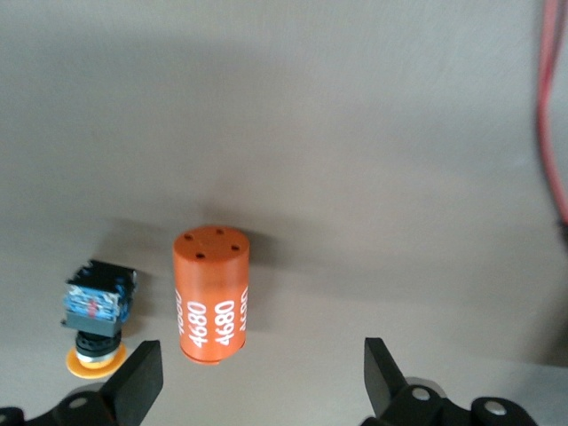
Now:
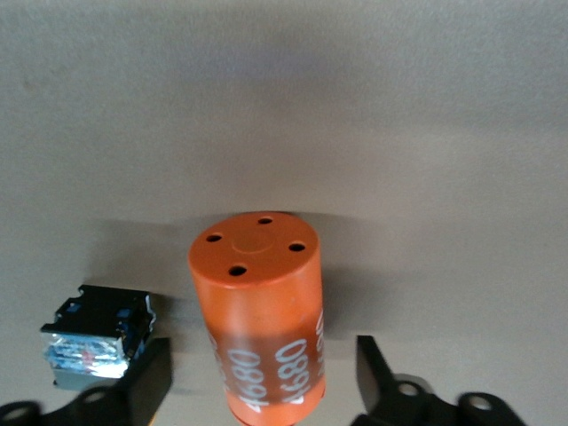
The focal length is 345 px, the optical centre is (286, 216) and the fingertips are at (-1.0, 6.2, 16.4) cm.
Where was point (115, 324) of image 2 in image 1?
[114, 285]
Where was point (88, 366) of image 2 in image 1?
[91, 312]
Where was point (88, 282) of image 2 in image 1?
[96, 258]
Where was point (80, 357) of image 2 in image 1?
[87, 304]
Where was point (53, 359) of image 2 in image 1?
[68, 304]
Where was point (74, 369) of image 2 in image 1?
[81, 313]
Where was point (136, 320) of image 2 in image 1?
[127, 285]
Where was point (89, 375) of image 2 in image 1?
[90, 319]
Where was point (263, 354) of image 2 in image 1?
[208, 306]
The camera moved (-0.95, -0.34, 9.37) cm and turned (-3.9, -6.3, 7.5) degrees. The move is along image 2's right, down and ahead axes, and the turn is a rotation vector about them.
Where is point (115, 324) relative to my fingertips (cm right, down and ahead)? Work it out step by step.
Same point in image 1: (114, 285)
Lens distortion: small
Without the rotation = (114, 285) rotated by (3.9, 6.3, -7.5) degrees = (169, 277)
Disparity in x = 169 - 115 = 54 px
Pixels from centre = 169 - 286 = -117 px
Depth = (focal length · move right - pixels from centre · move ahead) / disparity = (345 · (-0.95) - (-117) · 9.37) / 54 = (-327.75 - (-1096.29)) / 54 = 768.54 / 54 = 14.2 cm
Right of the camera = (x - centre x) · depth / focal length = (115 - 286) · 14.2 / 345 = -7.0 cm
Down from the camera = (y - centre y) · depth / focal length = (324 - 216) · 14.2 / 345 = 4.4 cm
From the fingertips = (right, down, depth) - fingertips = (-7.0, 4.4, 14.2) - (-1.0, 6.2, 16.4) = (-6.0, -1.8, -2.2) cm
Would closing now pinch that exact spot? no
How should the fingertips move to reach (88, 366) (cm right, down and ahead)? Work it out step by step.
Same point in image 1: (91, 312)
Lens distortion: small
Without the rotation = (91, 312) rotated by (3.9, 6.3, -7.5) degrees = (153, 303)
Disparity in x = 153 - 88 = 65 px
Pixels from centre = 153 - 286 = -133 px
Depth = (focal length · move right - pixels from centre · move ahead) / disparity = (345 · (-0.95) - (-133) · 9.37) / 65 = (-327.75 - (-1246.21)) / 65 = 918.46 / 65 = 14.1 cm
Right of the camera ≈ -8.2 cm
Down from the camera ≈ 6.3 cm
From the fingertips = (right, down, depth) - fingertips = (-8.2, 6.3, 14.1) - (-1.0, 6.2, 16.4) = (-7.2, 0.1, -2.3) cm
Would closing now pinch that exact spot? no
